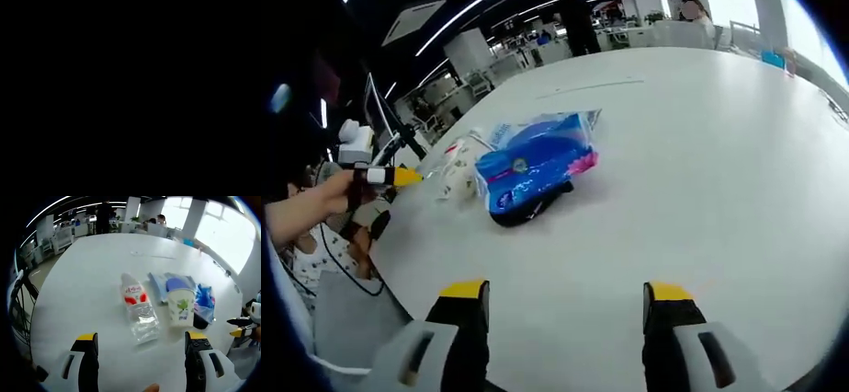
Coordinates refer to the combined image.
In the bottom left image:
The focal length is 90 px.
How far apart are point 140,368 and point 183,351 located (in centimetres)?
11.0

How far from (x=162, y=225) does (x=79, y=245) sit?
5.130ft

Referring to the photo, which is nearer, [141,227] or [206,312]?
[206,312]

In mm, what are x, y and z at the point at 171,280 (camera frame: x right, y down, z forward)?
(113, -58, 288)

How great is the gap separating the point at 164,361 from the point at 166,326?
85 mm

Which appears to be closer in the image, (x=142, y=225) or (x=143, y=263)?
(x=143, y=263)

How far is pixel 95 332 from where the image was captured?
158 millimetres

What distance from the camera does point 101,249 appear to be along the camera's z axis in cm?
39.5

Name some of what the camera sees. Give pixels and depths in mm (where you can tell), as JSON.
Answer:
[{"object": "clear plastic bottle", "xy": [138, 308]}, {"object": "blue packet", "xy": [204, 300], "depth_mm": 212}, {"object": "paper cup", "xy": [181, 307], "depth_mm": 161}]

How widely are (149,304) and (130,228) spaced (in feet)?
9.887

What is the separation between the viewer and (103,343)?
0.482 feet

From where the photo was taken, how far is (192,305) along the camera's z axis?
16.3 cm

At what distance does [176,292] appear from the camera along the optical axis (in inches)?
6.95

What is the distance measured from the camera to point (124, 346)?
152 mm

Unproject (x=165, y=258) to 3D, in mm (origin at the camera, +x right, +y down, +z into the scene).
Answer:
(151, -218, 440)

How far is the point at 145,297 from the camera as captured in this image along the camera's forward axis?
0.168m

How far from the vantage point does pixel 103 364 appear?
12.0 cm

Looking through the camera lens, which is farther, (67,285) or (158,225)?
(158,225)
